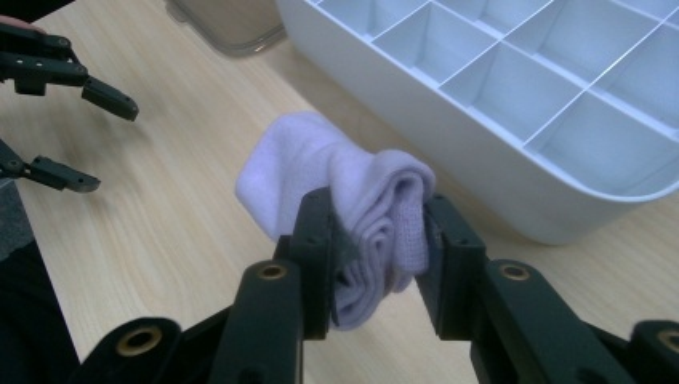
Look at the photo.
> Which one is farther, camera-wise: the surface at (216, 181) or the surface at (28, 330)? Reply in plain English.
The surface at (28, 330) is farther.
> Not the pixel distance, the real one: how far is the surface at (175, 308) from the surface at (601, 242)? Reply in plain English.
Roughly 278 mm in a straight line.
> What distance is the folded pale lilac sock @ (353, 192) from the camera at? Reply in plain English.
It's about 89 mm away.
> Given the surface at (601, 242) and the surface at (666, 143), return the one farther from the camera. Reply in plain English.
The surface at (601, 242).
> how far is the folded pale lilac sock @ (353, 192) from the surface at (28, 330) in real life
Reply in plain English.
It's about 395 mm.
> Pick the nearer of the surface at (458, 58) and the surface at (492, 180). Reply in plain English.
The surface at (492, 180), I think.
